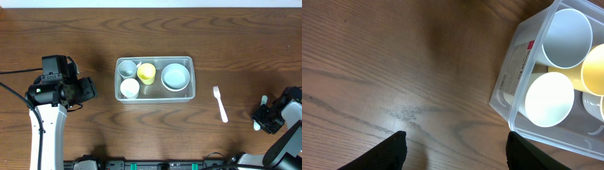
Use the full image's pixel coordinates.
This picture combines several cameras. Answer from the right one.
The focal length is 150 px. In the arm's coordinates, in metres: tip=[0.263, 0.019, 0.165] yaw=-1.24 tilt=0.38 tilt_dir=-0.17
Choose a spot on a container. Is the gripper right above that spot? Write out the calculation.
Container: pixel (509, 89)
Going straight down, the gripper lands at: (434, 92)
Gap right in the image ≈ 0.102 m
Gap up in the image ≈ 0.014 m
Image right, in the arm's axes = (cos(yaw), sin(yaw)) = (cos(-1.24), sin(-1.24)) = (0.325, -0.946)
Image up, in the arm's axes = (-sin(yaw), cos(yaw)) = (0.946, 0.325)
Move = gap right · image right + gap up · image up = 0.102 · (0.325, -0.946) + 0.014 · (0.946, 0.325) = (0.046, -0.092) m
Goal = tip + move = (0.263, 0.019) + (0.046, -0.092) = (0.309, -0.073) m
Distance to move = √(0.046² + (-0.092)²) = 0.103 m
Lined up (within 0.02 m)? 0.103 ≥ 0.02, so no
